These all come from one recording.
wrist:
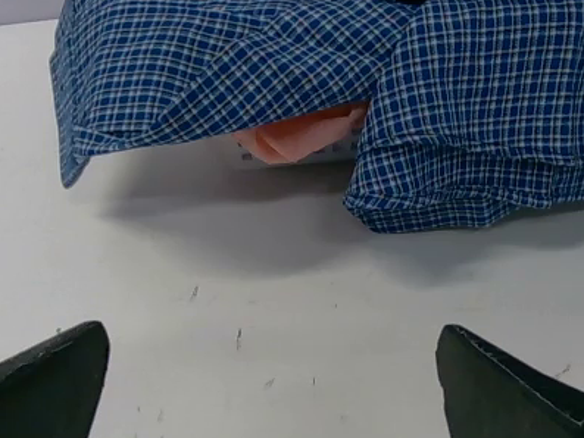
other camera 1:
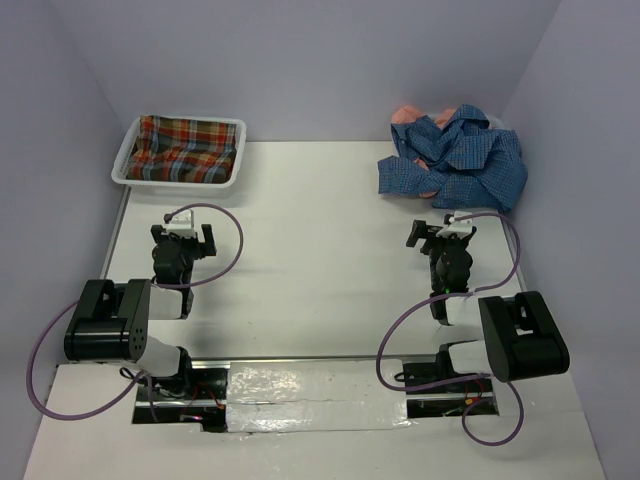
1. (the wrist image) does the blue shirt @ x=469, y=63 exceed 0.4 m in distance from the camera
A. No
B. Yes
A
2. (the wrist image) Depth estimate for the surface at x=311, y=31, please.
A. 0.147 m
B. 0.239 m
B
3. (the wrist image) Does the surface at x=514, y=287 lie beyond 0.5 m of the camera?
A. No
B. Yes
A
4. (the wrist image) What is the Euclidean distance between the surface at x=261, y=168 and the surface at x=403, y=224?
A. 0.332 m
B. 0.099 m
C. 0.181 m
B
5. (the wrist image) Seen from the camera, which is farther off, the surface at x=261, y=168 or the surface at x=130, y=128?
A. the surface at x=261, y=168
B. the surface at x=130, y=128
A
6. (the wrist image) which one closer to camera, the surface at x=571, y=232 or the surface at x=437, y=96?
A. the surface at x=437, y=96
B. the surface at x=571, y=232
A
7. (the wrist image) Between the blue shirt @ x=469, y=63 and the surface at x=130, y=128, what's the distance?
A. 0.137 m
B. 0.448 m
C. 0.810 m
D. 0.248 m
A
